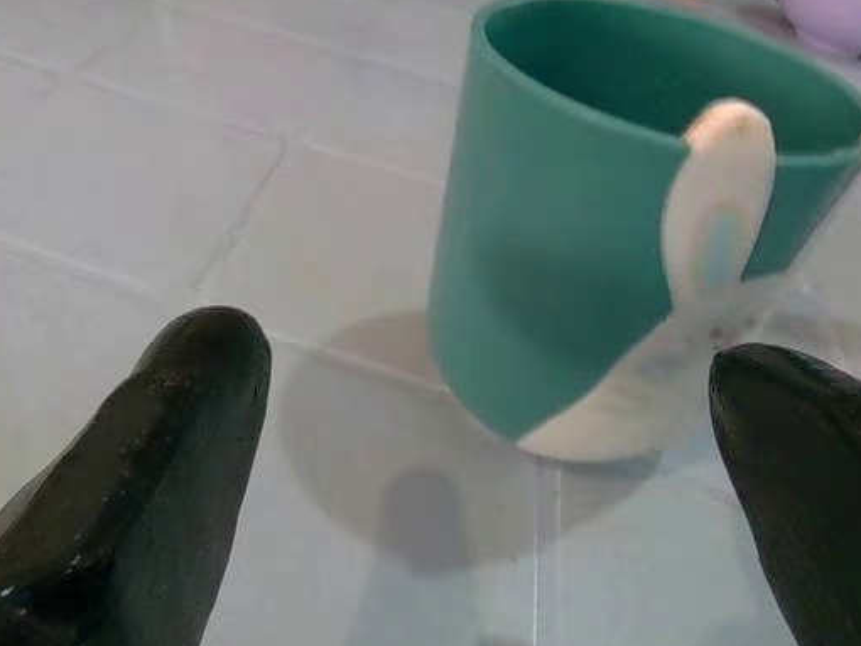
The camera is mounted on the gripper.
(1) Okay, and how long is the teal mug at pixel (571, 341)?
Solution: 0.110 meters
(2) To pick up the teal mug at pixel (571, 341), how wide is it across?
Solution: 0.071 meters
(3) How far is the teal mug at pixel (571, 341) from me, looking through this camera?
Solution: 0.140 meters
